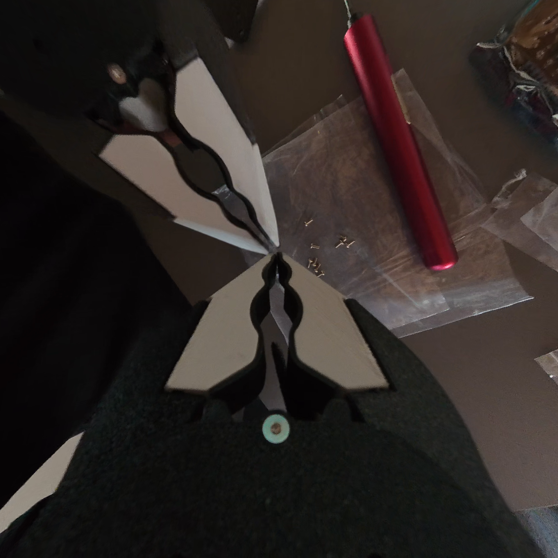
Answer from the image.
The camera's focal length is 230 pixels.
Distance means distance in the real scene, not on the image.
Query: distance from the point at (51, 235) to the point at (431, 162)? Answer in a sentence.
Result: The distance from the point at (51, 235) to the point at (431, 162) is 29.5 cm.
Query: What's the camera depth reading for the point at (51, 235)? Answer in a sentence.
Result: The point at (51, 235) appears at a camera distance of 19.2 cm.
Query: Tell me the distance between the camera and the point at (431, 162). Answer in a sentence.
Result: From the viewpoint of this photo, the point at (431, 162) is 15.8 cm away.
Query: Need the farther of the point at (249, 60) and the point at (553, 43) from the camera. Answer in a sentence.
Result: When the point at (249, 60) and the point at (553, 43) are compared by camera distance, the farther is the point at (249, 60).
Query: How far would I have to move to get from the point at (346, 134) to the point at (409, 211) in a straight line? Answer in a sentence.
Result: From the point at (346, 134) to the point at (409, 211) it is 7.2 cm.
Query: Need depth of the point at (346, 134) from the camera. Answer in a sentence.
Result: The z-distance from the camera to the point at (346, 134) is 17.0 cm.
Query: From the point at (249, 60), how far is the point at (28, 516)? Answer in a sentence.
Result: Going straight from the point at (249, 60) to the point at (28, 516) covers 38.2 cm.
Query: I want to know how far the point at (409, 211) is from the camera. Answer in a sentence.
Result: Measured from the camera, the point at (409, 211) is 15.9 cm away.
